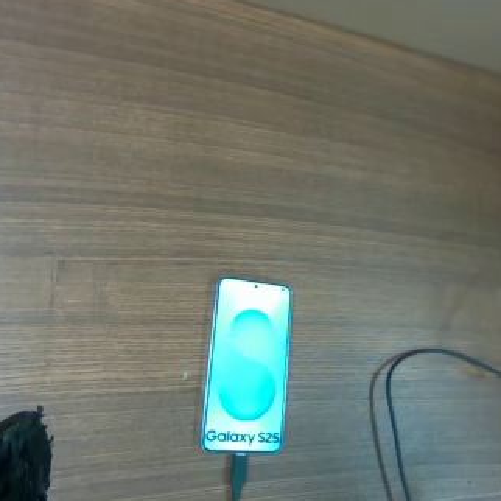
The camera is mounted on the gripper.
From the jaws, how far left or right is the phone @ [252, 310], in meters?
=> left 0.036 meters
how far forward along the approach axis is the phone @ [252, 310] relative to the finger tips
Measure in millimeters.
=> 313 millimeters
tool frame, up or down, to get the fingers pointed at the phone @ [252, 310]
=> down
